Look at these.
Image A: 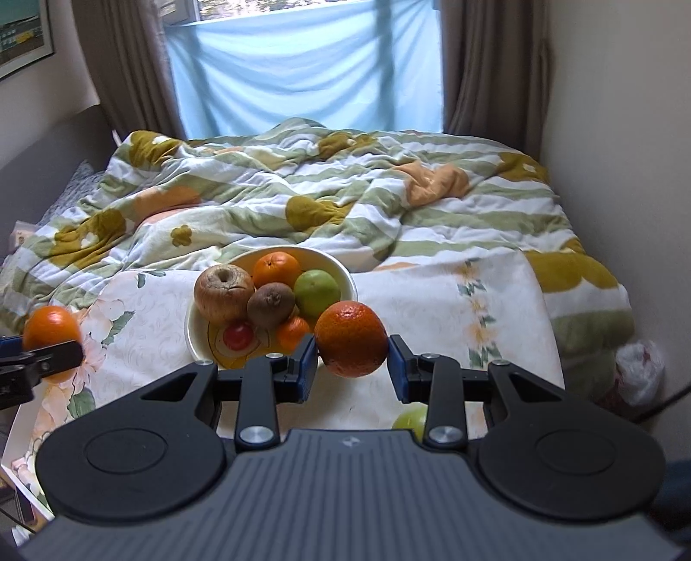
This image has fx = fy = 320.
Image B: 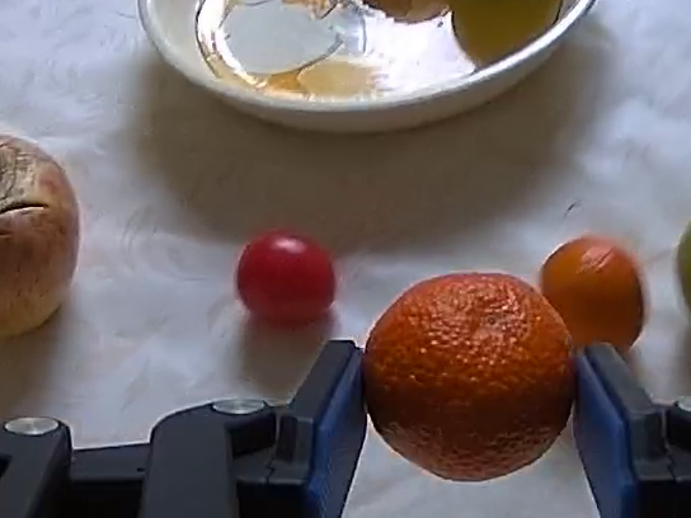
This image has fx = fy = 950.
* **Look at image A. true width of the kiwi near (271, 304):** 0.052 m
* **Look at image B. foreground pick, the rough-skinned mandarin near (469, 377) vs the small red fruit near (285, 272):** the rough-skinned mandarin
